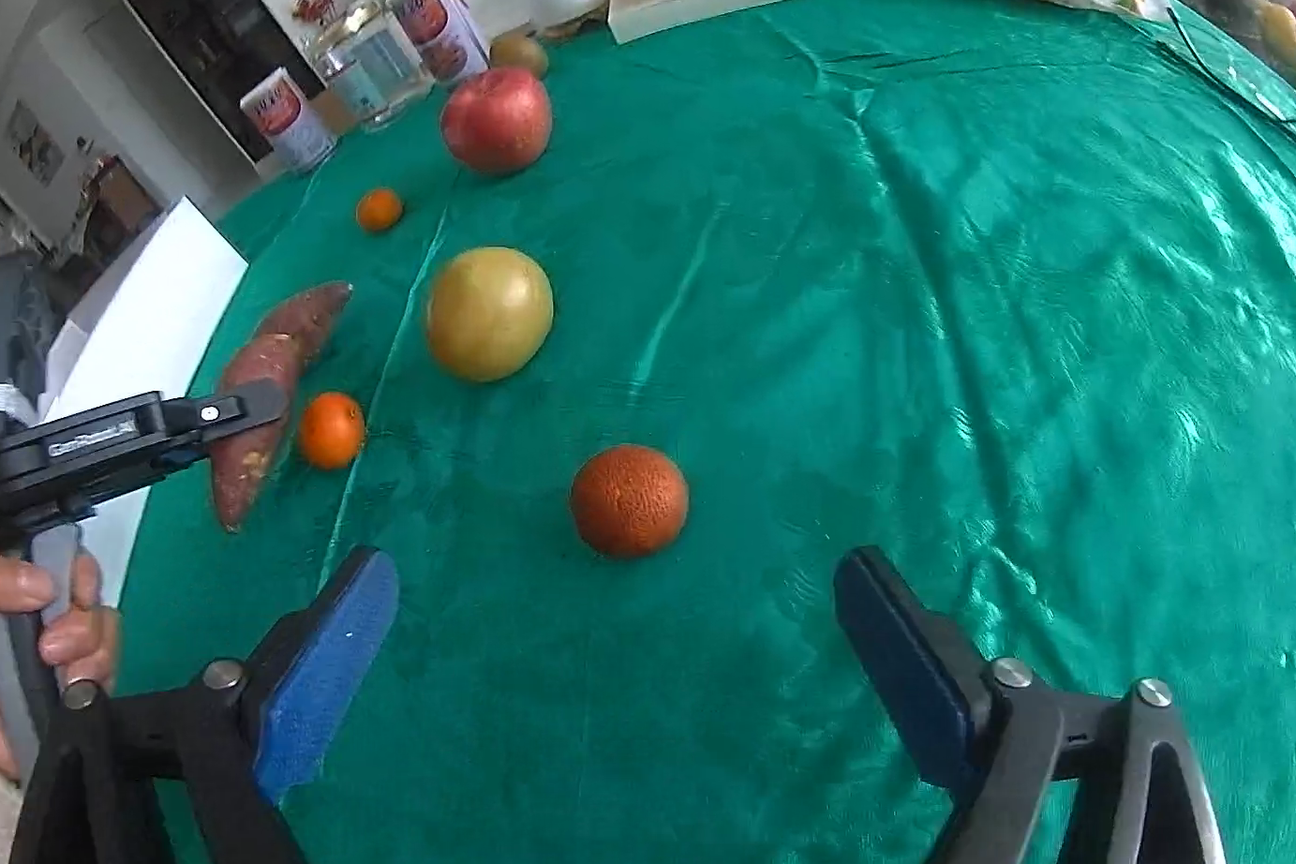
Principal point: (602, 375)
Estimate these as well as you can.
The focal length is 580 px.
Question: Relative to the camera, what is the 3D location of the sweet potato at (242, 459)? Give three values in centimeters along the axes x right, y down, z forward.
Answer: (-16.1, 3.0, 21.2)

